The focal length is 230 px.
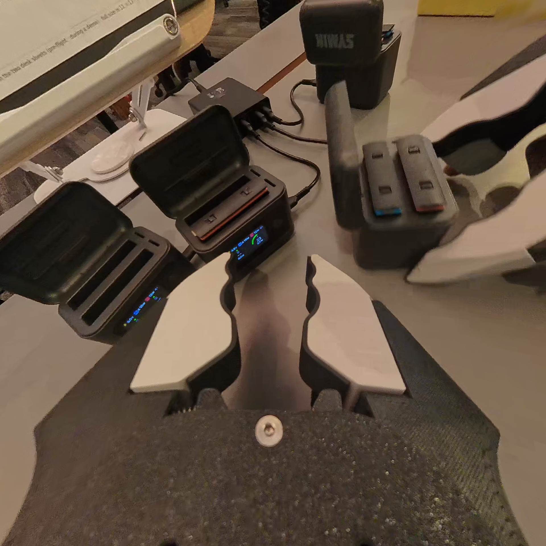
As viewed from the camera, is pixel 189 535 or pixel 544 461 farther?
pixel 544 461

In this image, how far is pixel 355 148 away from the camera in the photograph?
0.325 feet

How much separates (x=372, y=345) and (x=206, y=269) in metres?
0.08

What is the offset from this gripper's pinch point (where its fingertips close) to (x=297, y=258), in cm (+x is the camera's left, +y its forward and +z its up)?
(-2.1, 4.0, 0.2)

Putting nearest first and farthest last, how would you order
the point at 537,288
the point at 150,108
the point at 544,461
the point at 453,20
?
the point at 544,461 < the point at 537,288 < the point at 453,20 < the point at 150,108

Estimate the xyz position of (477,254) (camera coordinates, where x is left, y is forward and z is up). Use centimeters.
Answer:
(-10.2, 11.4, 0.9)

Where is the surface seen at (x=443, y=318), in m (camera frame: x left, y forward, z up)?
(-0.104, 0.140, -0.028)

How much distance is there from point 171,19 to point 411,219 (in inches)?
9.88

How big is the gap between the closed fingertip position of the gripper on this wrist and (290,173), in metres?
0.13

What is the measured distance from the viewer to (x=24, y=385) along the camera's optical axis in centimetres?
18.3

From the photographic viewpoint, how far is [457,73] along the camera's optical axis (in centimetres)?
24.7

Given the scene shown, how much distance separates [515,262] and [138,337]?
16.2 centimetres

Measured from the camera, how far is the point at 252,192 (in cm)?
15.0

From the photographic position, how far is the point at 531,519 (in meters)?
0.10

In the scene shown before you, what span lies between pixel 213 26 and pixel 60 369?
4.16 metres

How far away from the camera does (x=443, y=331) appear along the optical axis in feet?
0.45

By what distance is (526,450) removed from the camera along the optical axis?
0.11 m

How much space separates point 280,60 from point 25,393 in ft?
1.67

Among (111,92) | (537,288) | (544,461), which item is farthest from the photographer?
(111,92)

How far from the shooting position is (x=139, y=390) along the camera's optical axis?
0.197ft

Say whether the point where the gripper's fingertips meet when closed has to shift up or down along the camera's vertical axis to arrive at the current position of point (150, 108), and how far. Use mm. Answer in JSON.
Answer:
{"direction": "up", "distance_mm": 1459}

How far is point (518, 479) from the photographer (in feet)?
0.34

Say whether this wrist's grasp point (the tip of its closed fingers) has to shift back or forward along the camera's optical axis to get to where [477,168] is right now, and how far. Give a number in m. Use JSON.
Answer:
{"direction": "forward", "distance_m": 0.026}

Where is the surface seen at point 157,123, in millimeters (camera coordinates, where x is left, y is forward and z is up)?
(174, 345, 225)

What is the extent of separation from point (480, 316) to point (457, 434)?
0.382ft

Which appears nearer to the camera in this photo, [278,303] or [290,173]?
[278,303]

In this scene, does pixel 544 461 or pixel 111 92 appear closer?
pixel 544 461
